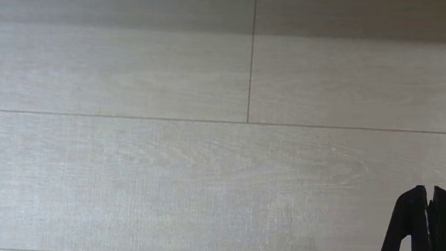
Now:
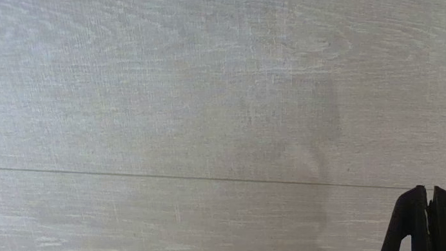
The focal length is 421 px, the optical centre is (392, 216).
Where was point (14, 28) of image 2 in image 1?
[142, 157]
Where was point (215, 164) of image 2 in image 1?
out of view
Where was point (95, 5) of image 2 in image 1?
[199, 143]
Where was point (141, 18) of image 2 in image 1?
[228, 151]
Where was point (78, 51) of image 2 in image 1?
[179, 172]
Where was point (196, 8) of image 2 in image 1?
[266, 146]
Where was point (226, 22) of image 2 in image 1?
[284, 155]
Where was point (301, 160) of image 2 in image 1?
out of view
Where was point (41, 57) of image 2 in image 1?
[153, 175]
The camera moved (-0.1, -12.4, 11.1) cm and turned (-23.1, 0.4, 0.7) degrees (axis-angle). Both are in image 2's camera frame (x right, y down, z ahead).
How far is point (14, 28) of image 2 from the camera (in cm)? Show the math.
In image 1: (142, 157)
Lens distortion: too large to triangulate
Depth by eye ≈ 39.6 cm
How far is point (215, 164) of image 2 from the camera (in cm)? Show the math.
In image 1: out of view, so can't triangulate
Depth by eye ≈ 44.4 cm
